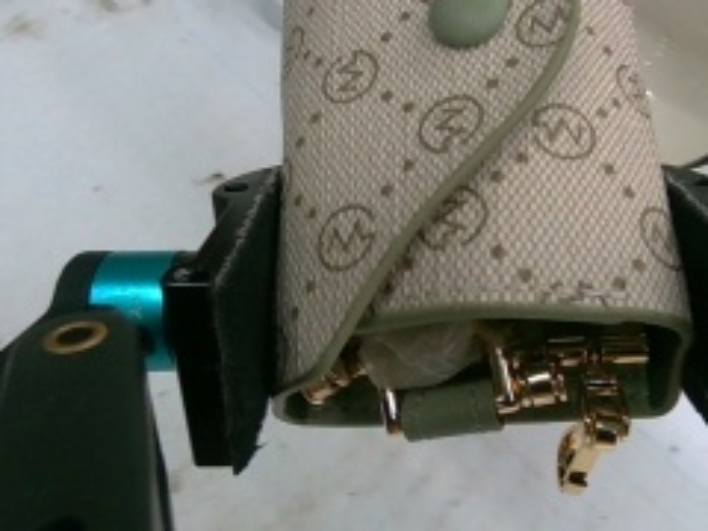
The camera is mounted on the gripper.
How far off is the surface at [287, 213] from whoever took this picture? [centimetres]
Somewhere near 9.6 centimetres.
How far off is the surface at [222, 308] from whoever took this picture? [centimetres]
Somewhere near 7.9 centimetres.
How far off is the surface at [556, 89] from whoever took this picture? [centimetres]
Somewhere near 8.7 centimetres.
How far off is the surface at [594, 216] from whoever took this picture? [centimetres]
Somewhere near 8.2 centimetres.
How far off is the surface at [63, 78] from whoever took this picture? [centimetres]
Somewhere near 27.6 centimetres.
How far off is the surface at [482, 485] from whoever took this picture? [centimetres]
Somewhere near 18.8 centimetres.
